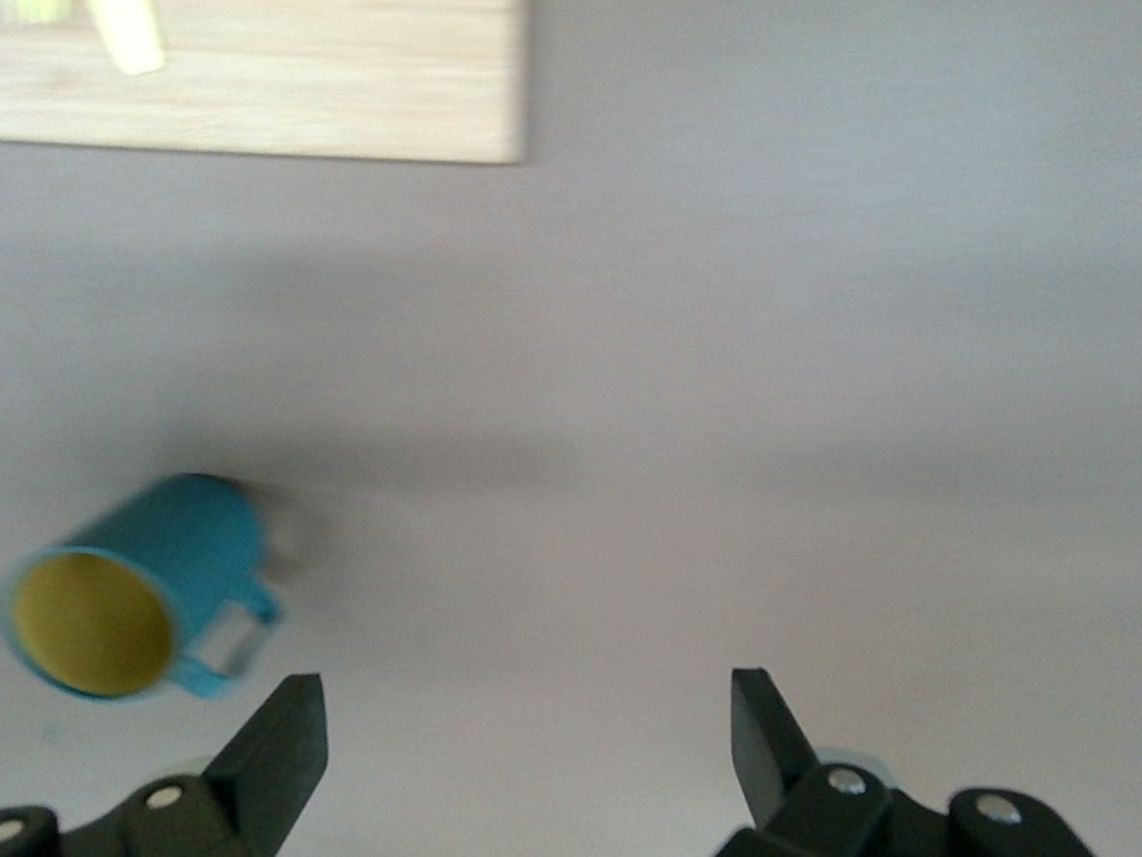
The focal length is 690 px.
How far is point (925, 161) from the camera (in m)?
0.340
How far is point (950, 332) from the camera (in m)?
0.366
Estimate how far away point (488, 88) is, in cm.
32.5
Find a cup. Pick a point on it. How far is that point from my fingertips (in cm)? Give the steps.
Where the fingertips would meet: at (530, 682), depth ≈ 16.4 cm
Cup: at (113, 607), depth ≈ 35.5 cm
Forward = object depth - fingertip depth = 35.5 - 16.4 = 19.1 cm
Right of the fingertips ≈ -22.9 cm
Down from the fingertips ≈ 3.2 cm
Distance = √(forward² + right² + down²) = √(19.1² + (-22.9)² + 3.2²) = 30.0 cm
